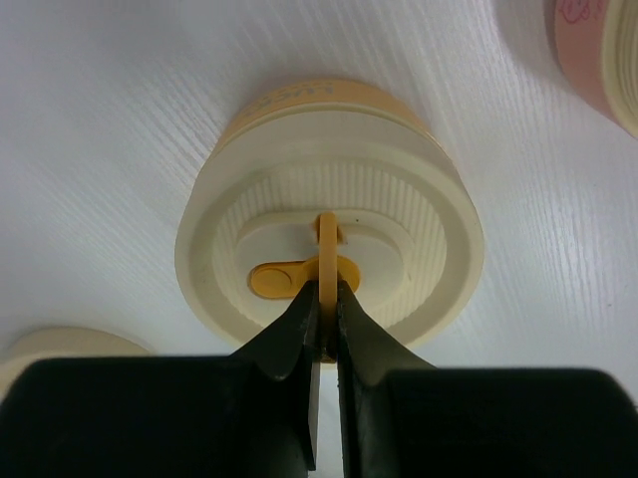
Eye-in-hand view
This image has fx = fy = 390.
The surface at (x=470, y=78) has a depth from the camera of 163 mm.
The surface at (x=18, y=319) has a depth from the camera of 251 mm.
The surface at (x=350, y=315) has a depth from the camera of 104 mm.
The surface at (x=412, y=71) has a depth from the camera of 162 mm.
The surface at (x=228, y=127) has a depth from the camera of 164 mm.
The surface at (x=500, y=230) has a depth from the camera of 214 mm.
